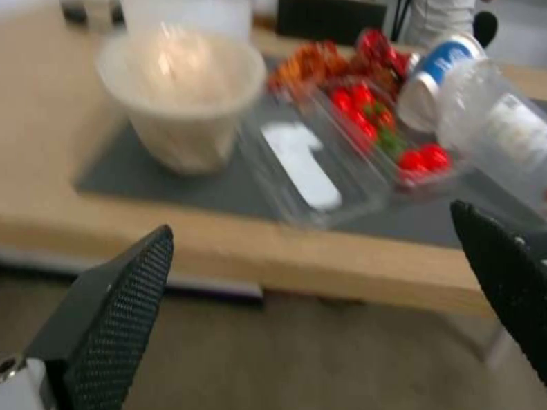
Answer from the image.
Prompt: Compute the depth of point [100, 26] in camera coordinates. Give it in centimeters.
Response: 61.1 centimeters

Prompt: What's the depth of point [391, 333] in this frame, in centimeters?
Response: 117.2 centimeters

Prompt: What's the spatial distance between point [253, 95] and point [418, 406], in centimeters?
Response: 100.9 centimeters

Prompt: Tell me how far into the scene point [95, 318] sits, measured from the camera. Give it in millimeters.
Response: 76 millimeters

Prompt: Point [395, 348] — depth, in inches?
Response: 44.6 inches

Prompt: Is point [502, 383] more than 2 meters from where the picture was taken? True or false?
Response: false

